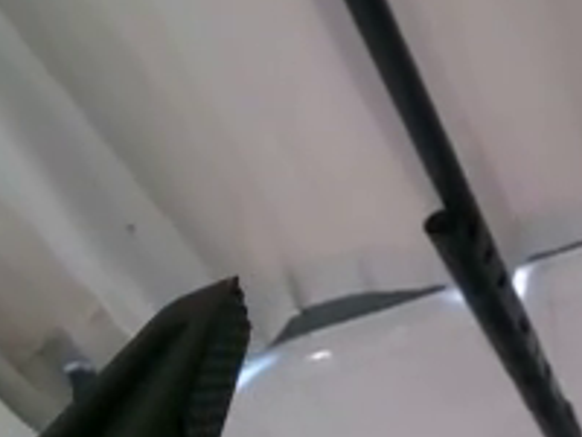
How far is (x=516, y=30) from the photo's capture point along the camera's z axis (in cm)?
133.4

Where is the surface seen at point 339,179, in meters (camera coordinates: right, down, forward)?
(0.082, -0.060, 1.549)

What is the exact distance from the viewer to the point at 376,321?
1691 millimetres

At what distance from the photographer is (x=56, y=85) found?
4.687 feet

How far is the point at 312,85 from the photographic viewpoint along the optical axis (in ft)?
4.656

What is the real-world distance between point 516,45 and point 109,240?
67.7 centimetres

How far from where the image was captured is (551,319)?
1.487 metres

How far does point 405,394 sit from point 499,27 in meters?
0.600

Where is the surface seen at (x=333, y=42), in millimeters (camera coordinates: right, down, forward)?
(65, -239, 1361)

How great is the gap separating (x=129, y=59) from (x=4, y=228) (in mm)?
405

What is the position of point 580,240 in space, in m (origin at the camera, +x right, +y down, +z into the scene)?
(0.491, 0.033, 1.573)

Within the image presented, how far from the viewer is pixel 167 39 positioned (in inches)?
55.07

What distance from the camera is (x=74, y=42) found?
1.409 m

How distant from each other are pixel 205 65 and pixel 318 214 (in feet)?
1.035

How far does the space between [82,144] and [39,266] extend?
325mm

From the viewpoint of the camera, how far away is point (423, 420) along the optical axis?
4.847ft

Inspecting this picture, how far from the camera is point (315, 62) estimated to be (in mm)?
1386
